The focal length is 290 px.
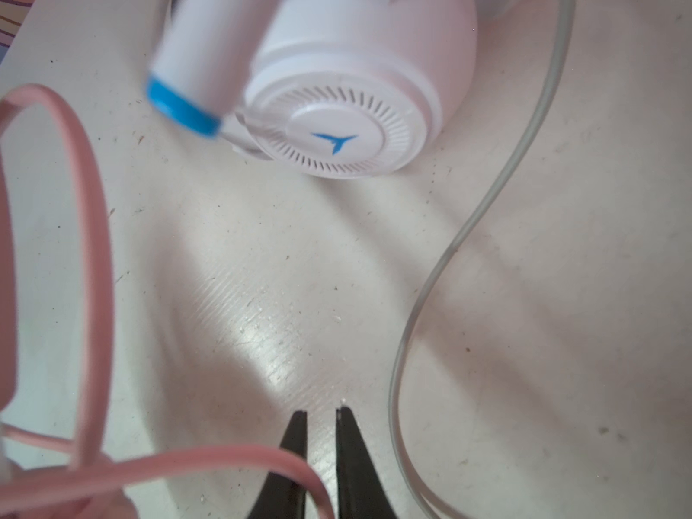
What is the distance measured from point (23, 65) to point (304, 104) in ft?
1.53

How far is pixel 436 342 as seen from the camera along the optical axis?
146mm

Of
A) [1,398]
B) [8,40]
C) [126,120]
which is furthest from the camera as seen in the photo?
[8,40]

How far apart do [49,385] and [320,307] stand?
26.9 cm

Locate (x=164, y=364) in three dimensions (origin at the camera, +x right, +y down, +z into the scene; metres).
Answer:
(-0.129, 0.070, 0.197)

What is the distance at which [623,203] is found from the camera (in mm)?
131

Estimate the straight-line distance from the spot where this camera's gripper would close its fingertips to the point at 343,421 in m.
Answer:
0.01

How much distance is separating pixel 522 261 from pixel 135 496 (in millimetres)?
280

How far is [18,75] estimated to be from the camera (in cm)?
31.9

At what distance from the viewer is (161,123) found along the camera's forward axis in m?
0.23

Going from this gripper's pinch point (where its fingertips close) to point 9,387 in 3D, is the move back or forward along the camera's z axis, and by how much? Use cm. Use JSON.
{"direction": "back", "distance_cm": 2.4}

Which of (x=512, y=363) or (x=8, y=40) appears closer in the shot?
(x=512, y=363)

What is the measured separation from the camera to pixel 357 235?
164 mm

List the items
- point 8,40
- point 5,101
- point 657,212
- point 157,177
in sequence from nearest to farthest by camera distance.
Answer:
point 5,101
point 657,212
point 157,177
point 8,40

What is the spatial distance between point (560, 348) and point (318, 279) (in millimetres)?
116

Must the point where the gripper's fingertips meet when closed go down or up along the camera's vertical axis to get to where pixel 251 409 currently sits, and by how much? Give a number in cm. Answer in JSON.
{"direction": "down", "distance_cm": 3.4}

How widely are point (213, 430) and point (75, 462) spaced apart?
0.11m

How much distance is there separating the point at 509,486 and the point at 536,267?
0.09m

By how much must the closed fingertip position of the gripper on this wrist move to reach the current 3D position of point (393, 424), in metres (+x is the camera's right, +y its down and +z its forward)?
(0.032, 0.026, 0.052)

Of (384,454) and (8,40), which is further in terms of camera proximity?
(8,40)

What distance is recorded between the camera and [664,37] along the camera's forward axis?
0.13 metres

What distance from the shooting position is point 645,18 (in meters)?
0.14

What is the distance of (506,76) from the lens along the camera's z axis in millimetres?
150

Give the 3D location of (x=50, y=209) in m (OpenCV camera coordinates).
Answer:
(-0.294, -0.047, 0.265)

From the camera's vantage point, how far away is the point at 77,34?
11.17 inches

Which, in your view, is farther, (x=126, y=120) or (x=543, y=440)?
(x=126, y=120)

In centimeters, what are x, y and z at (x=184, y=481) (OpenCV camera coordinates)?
(-10.5, 13.5, 18.1)
